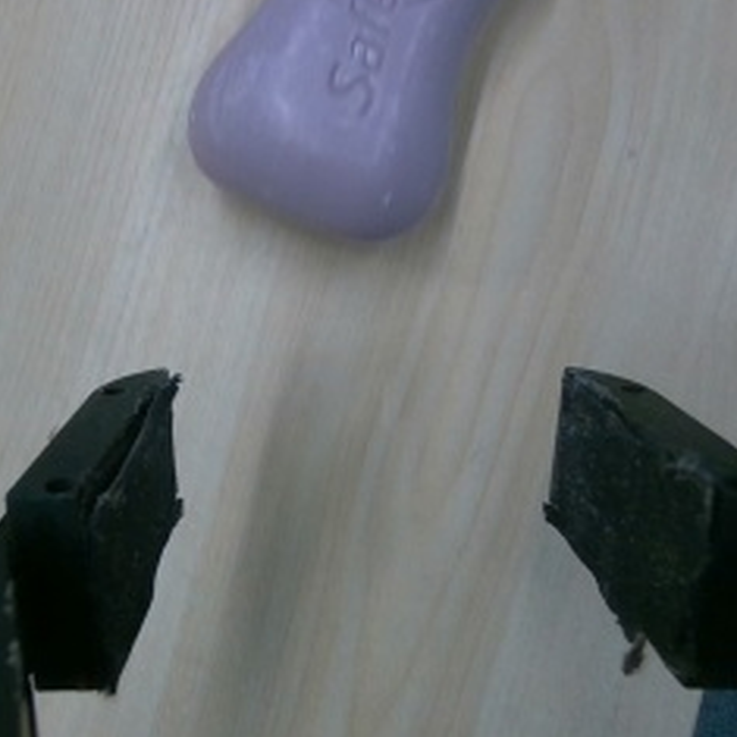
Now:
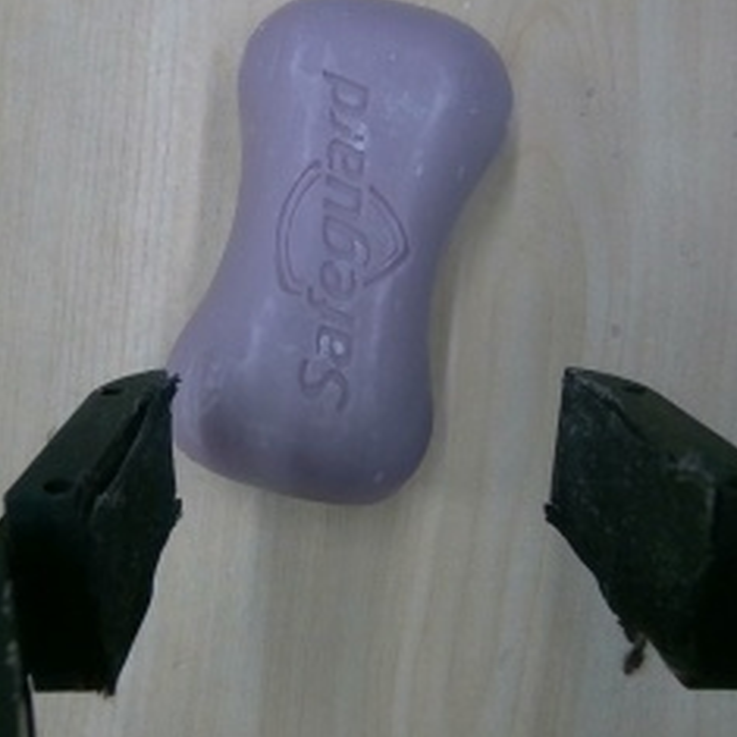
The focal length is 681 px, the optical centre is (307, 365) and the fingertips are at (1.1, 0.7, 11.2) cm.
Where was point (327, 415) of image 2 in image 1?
[350, 116]
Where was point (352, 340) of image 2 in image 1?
[385, 52]
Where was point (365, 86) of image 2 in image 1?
out of view
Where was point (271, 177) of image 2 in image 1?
out of view
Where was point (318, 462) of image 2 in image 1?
[333, 166]
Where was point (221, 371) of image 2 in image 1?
[256, 65]
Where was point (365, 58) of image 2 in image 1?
out of view
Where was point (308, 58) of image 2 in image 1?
out of view
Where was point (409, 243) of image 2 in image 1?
out of view
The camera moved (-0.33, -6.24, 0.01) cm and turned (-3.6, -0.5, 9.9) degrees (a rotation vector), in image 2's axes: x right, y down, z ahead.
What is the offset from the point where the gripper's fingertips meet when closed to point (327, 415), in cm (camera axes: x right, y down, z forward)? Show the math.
In image 1: (350, 116)
Lens distortion: small
Without the rotation = (350, 116) rotated by (3.6, 0.5, -9.9) degrees = (309, 62)
Shift in y = 62 - 415 = -353 px
Pixels from centre = 62 - 365 = -303 px
Depth = (focal length * move down - pixels from centre * move ahead) / shift = (681 * (-6.24) - (-303) * 0.01) / (-353) = (-4249.44 - (-3.03)) / (-353) = -4246.41 / (-353) = 12.0 cm
Right of the camera = (x - centre x) * depth / focal length = (327 - 307) * 12.0 / 681 = 0.4 cm
Down from the camera = (y - centre y) * depth / focal length = (415 - 365) * 12.0 / 681 = 0.9 cm
From the fingertips = (right, down, depth) - fingertips = (0.4, 0.9, 12.0) - (1.1, 0.7, 11.2) = (-0.7, 0.2, 0.8) cm
Would closing now pinch that exact spot? maybe
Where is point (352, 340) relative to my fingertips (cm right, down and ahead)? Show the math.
In image 1: (385, 52)
Lens distortion: small
Without the rotation = (385, 52) rotated by (3.6, 0.5, -9.9) degrees = (333, -11)
Shift in y = -11 - 340 = -351 px
Pixels from centre = -11 - 365 = -376 px
Depth = (focal length * move down - pixels from centre * move ahead) / shift = (681 * (-6.24) - (-376) * 0.01) / (-351) = (-4249.44 - (-3.76)) / (-351) = -4245.68 / (-351) = 12.1 cm
Right of the camera = (x - centre x) * depth / focal length = (352 - 307) * 12.1 / 681 = 0.8 cm
Down from the camera = (y - centre y) * depth / focal length = (340 - 365) * 12.1 / 681 = -0.4 cm
From the fingertips = (right, down, depth) - fingertips = (0.8, -0.4, 12.1) - (1.1, 0.7, 11.2) = (-0.3, -1.1, 0.9) cm
Would closing now pinch that exact spot? maybe
